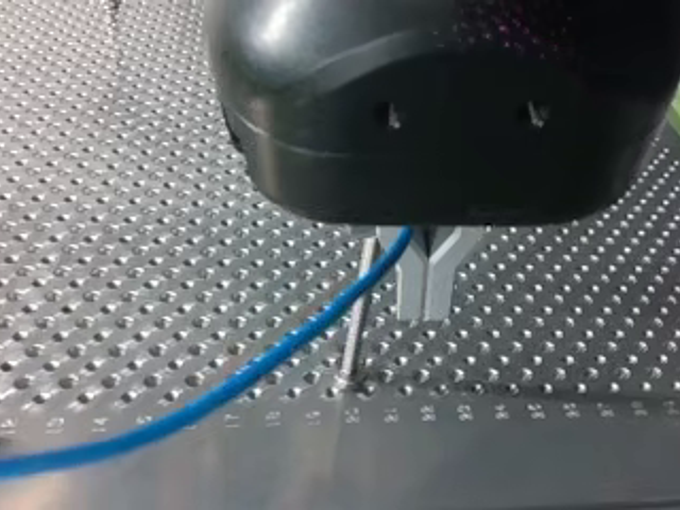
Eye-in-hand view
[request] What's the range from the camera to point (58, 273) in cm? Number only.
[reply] 38.6
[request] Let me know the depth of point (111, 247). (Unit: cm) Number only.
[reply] 40.5
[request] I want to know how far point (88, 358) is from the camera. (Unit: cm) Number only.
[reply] 33.9
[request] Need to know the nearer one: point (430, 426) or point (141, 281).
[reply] point (430, 426)
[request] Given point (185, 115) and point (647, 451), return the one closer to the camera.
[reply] point (647, 451)
